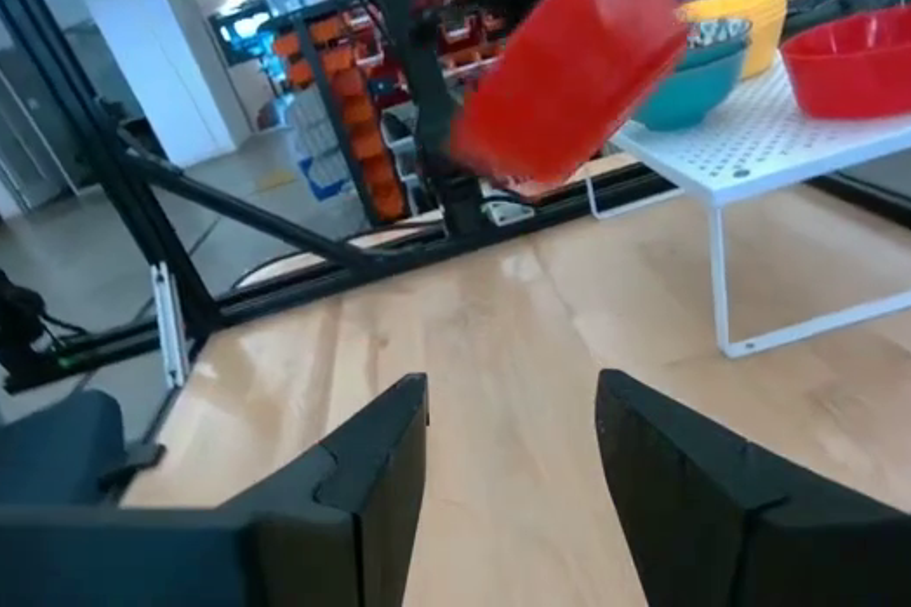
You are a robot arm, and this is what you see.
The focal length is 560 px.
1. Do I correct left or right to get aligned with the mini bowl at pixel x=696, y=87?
right
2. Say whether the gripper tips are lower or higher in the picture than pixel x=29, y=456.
higher
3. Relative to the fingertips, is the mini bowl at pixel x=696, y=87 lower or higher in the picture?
higher
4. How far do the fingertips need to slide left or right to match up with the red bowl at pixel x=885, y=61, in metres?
right by 0.255
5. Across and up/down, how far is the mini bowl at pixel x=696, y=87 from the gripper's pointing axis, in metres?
right by 0.171, then up by 0.056
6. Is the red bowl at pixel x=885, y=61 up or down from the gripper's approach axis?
up
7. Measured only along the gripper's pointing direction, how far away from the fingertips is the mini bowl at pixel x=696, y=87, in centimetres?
35.2
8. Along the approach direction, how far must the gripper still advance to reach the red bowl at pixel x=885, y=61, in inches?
10.9
